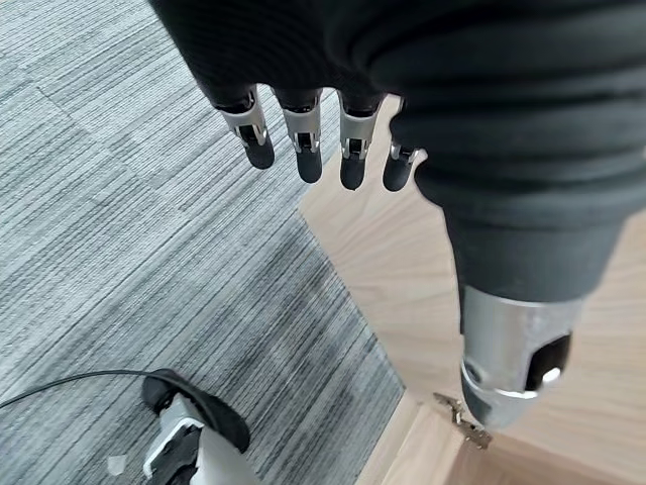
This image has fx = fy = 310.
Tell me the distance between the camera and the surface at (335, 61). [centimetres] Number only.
6.4
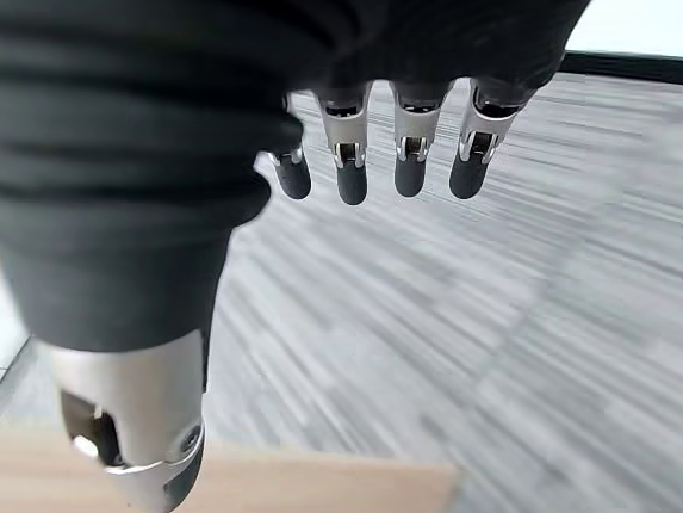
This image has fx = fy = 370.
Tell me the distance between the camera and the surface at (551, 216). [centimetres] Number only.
64.4
